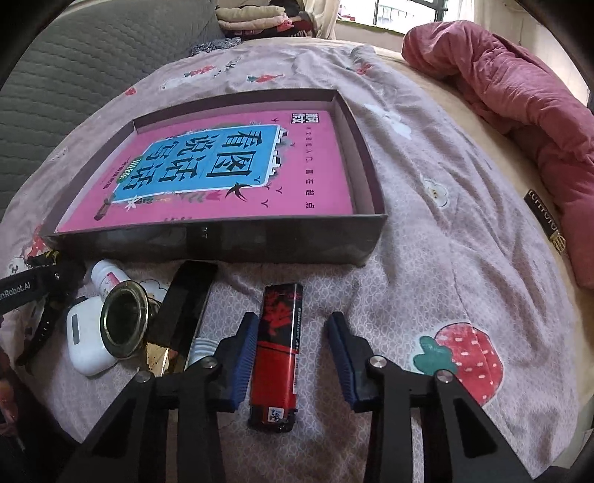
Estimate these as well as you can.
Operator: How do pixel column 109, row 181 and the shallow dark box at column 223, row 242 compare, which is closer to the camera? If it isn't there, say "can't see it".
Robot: shallow dark box at column 223, row 242
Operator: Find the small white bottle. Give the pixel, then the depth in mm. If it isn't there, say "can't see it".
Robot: column 108, row 279, 112 mm
